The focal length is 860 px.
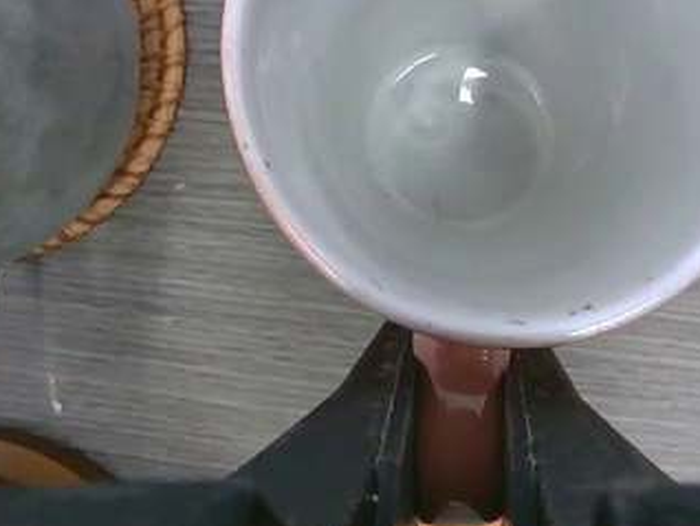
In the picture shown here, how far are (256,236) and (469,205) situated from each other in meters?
0.097

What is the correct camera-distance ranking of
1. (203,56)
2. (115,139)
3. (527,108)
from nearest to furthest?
(527,108) < (115,139) < (203,56)

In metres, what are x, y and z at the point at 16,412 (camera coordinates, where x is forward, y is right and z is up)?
(0.238, -0.086, -0.039)

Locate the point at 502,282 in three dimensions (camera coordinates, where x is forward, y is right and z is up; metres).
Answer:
(0.108, 0.019, -0.002)

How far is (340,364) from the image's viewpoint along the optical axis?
22.4 cm

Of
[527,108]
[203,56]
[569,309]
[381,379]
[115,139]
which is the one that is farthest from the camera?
[203,56]

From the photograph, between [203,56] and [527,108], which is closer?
[527,108]

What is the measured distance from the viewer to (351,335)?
8.80 inches

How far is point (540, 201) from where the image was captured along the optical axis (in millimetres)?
135

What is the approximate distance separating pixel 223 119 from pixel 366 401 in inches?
5.43

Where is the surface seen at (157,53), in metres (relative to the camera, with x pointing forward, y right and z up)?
(0.225, -0.048, 0.053)

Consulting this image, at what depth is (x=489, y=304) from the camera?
0.094m

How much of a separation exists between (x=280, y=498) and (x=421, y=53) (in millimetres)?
84

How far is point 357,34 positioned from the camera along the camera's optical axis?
0.407 feet

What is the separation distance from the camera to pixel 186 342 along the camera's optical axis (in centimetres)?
23.1

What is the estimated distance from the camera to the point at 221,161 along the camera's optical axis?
229mm

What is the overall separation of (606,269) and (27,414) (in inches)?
7.22

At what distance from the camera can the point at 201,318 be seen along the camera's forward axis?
9.05 inches

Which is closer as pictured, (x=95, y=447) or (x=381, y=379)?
(x=381, y=379)

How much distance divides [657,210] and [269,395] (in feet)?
0.467

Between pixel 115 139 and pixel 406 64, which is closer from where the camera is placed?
pixel 406 64

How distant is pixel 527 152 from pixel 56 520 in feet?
0.374

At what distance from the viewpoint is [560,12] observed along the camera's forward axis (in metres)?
0.124
